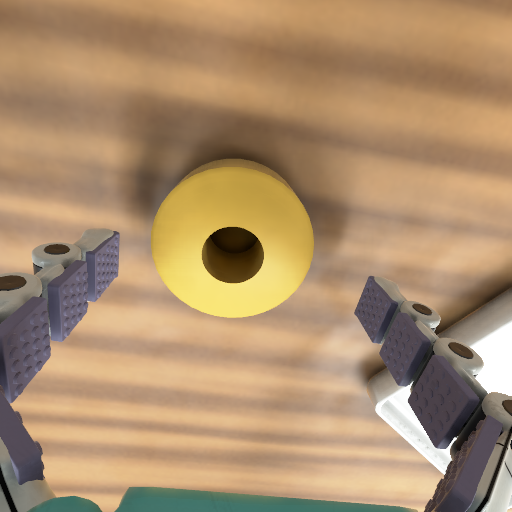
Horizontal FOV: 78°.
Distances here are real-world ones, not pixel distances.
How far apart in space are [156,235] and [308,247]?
0.069 meters

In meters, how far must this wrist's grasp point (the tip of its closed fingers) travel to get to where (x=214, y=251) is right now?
0.028

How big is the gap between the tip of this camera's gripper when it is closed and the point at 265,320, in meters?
0.059

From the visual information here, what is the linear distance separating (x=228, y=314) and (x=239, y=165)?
73 mm

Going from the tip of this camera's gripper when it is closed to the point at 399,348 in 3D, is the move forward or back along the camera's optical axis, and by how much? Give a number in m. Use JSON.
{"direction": "back", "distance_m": 0.029}

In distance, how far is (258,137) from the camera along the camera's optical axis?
0.505 feet

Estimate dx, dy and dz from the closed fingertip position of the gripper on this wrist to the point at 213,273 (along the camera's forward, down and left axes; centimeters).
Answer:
(-0.2, -0.1, 1.5)

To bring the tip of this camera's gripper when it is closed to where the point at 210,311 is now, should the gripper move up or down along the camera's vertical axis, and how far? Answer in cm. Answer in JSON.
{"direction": "down", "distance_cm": 1.9}

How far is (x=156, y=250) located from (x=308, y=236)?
0.070m

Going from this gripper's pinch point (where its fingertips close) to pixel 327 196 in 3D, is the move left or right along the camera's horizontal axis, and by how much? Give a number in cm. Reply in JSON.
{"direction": "right", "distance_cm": 4.3}

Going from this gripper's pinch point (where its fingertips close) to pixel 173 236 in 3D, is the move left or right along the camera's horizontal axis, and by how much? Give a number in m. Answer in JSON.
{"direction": "left", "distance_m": 0.032}

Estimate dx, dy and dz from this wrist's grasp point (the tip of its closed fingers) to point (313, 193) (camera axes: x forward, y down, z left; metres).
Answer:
(0.017, -0.042, -0.035)

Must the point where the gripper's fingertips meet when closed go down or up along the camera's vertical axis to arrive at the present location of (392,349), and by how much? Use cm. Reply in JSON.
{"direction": "down", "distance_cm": 2.8}

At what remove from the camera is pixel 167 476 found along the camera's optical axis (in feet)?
0.842

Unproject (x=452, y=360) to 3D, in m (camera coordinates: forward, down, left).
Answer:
(0.102, 0.034, -0.063)

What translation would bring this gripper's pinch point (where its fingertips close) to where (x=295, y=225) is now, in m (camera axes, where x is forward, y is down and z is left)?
(-0.009, -0.023, -0.022)

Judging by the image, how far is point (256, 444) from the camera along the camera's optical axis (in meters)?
0.245

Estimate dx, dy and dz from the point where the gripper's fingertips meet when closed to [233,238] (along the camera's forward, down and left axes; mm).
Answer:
(25, -19, 8)

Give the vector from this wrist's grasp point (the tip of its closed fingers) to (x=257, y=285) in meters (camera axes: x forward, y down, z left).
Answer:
(0.000, 0.005, -0.006)

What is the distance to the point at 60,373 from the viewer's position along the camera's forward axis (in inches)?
8.22
